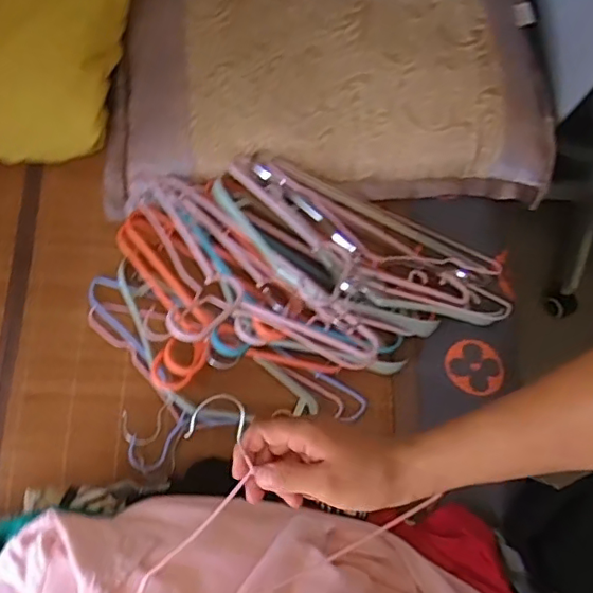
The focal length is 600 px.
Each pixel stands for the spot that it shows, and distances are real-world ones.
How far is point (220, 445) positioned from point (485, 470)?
0.420 meters

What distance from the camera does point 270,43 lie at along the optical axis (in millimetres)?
964

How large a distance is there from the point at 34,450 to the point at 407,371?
1.832 ft

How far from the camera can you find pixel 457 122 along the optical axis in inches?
38.66

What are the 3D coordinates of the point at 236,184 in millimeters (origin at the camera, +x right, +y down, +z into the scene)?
(-93, -168, 918)

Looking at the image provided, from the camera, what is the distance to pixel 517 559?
0.785m

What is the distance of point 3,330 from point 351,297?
1.661 feet

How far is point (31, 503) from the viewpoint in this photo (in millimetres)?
674

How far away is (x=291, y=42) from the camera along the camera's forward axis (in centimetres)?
96.2

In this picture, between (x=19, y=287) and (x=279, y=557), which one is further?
(x=19, y=287)

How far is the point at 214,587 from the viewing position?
1.994 ft

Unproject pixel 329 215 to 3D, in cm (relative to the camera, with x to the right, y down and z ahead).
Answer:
(4.6, -11.9, 91.5)

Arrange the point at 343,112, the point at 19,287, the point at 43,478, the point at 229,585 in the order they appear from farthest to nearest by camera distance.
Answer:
the point at 343,112, the point at 19,287, the point at 43,478, the point at 229,585

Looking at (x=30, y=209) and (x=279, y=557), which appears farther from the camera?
(x=30, y=209)

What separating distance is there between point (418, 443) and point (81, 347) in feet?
1.869

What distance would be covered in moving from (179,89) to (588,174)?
0.989m

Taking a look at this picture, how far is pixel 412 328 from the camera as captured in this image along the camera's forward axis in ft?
2.959

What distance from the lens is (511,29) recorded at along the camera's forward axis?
3.598 feet

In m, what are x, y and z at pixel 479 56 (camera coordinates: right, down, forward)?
(0.281, -0.374, 1.006)

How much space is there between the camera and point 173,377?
0.814 meters

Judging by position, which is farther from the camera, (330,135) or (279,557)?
(330,135)

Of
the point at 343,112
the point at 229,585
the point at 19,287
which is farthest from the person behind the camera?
the point at 343,112

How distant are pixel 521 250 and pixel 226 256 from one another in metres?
0.889
